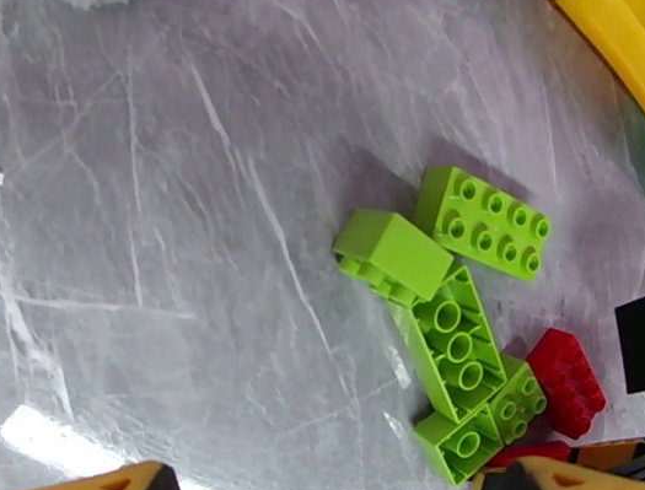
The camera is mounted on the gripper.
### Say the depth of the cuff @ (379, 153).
Not in the image.

### Could you tell me how far apart pixel (343, 399) and pixel (628, 219) really are?
8.3in.

### Where in the image can you see any light green legos?
(458, 338)

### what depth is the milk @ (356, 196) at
No milk in this image.

### What depth does the camera see pixel (433, 116) at?
8.5in.

